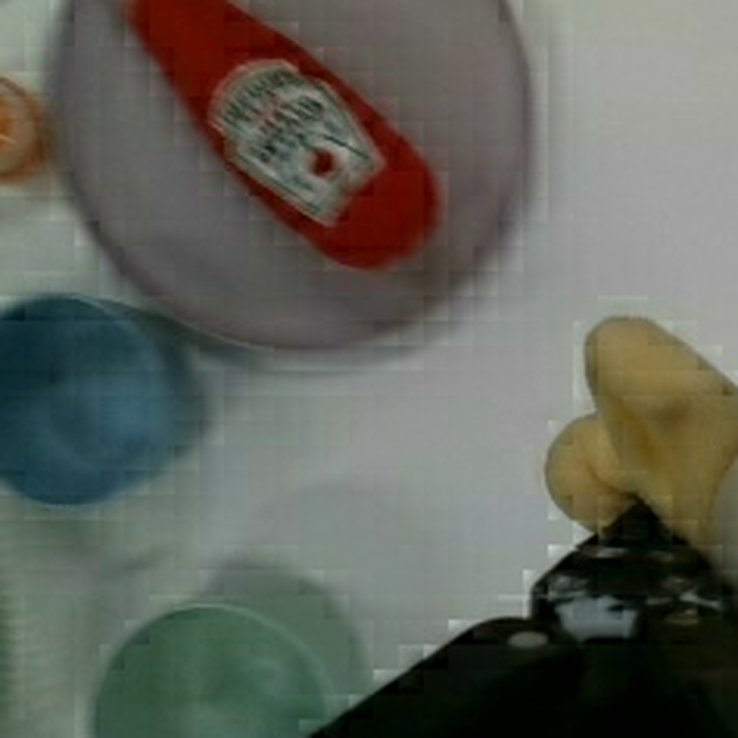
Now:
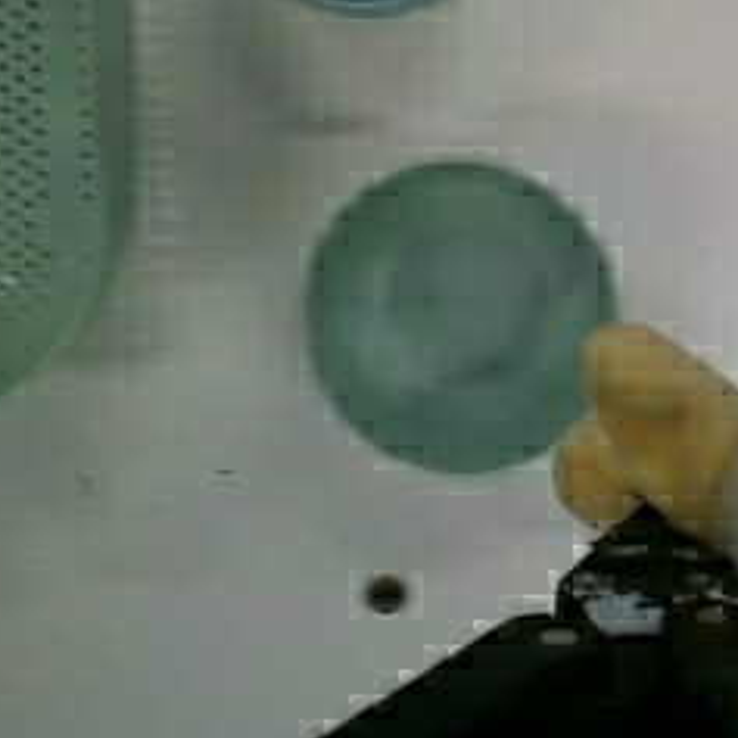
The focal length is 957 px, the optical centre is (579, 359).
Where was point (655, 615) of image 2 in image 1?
on the gripper
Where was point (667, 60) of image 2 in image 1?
out of view
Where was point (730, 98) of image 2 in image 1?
out of view
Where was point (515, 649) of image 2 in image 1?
on the gripper
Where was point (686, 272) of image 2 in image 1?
out of view
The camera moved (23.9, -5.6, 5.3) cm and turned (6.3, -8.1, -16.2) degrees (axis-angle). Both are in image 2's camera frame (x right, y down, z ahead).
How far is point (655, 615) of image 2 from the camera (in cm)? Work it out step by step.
In image 1: it moves with the camera, so can't triangulate
Depth by eye ≈ 11.4 cm
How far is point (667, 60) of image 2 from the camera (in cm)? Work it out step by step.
In image 1: out of view, so can't triangulate
Depth by eye ≈ 45.9 cm
